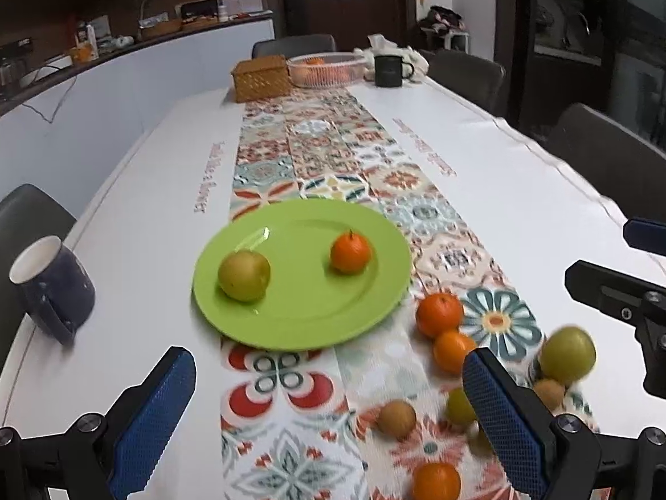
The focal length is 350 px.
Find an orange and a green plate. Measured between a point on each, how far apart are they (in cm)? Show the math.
Orange: at (351, 253), depth ≈ 33.1 cm
Green plate: at (379, 288), depth ≈ 31.8 cm
Difference across the image ≈ 4.1 cm
Depth difference = 33.1 − 31.8 = 1.3 cm
Straight-line distance = √(difference across the image² + depth difference²) = √(4.1² + 1.3²) = 4.3 cm
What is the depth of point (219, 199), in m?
0.50
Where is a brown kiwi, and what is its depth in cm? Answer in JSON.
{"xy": [397, 418], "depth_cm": 21.5}
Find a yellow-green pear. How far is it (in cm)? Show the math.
Location: (244, 275)
Opposite edges: (218, 267), (269, 284)
Size in the image = √((269 − 218)² + (284 − 267)²) = 54 px
Physical size ≈ 4.9 cm
Distance from the camera = focal length × physical size / size in the image = 350 × 4.9 / 54 = 31.8 cm
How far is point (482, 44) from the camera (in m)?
1.73
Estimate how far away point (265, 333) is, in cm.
28.5
